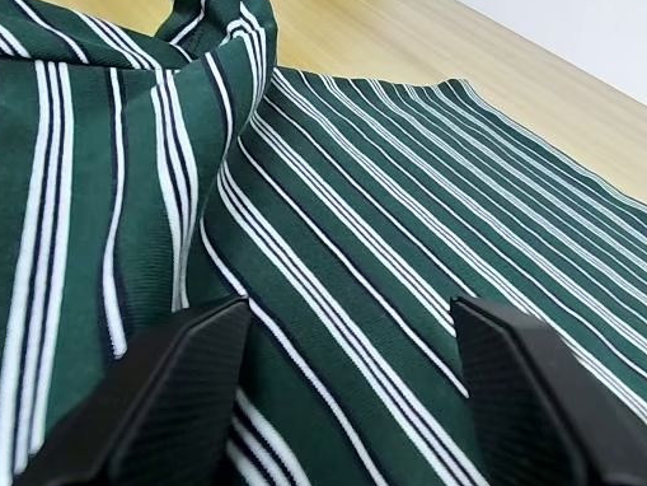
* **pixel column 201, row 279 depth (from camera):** 11.4 cm.
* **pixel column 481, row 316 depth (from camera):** 8.0 cm.
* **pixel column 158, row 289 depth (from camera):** 10.0 cm.
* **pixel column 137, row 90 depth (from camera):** 15.5 cm.
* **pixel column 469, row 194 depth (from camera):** 20.6 cm.
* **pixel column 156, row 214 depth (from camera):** 11.0 cm.
